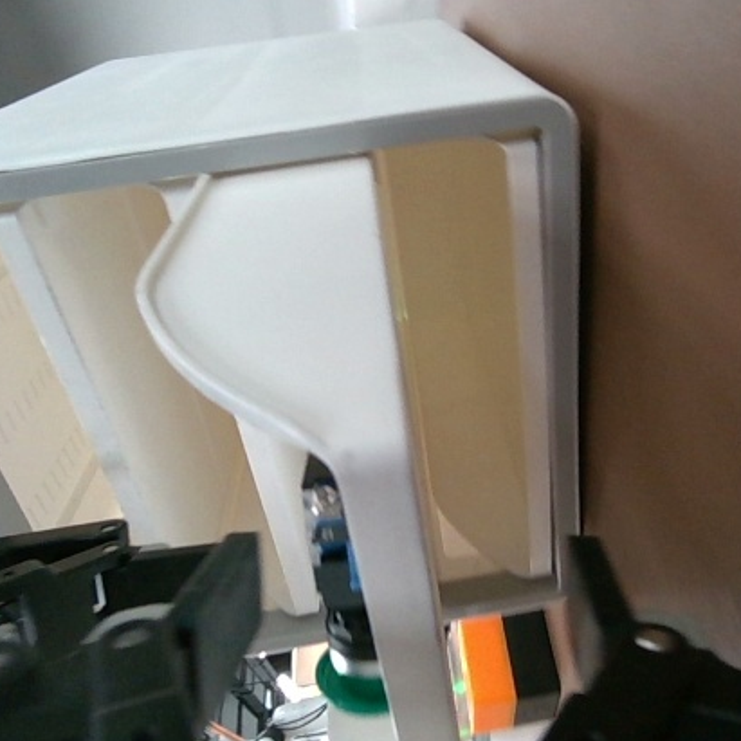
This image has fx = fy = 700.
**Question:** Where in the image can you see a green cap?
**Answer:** (x=354, y=686)

